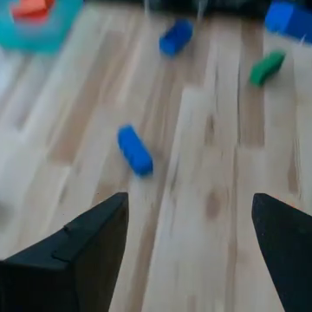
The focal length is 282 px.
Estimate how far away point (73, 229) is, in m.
0.07
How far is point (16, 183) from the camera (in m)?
0.37
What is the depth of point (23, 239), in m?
0.34
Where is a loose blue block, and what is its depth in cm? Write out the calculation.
Pixel: (134, 149)
Opposite edges: (120, 129), (148, 174)
Size in pixels = √((148 − 120)² + (174 − 129)²) = 53 px
Real size ≈ 7.3 cm
Distance from the camera = focal length × real size ÷ size in pixels = 282 × 7.3 ÷ 53 = 38.8 cm
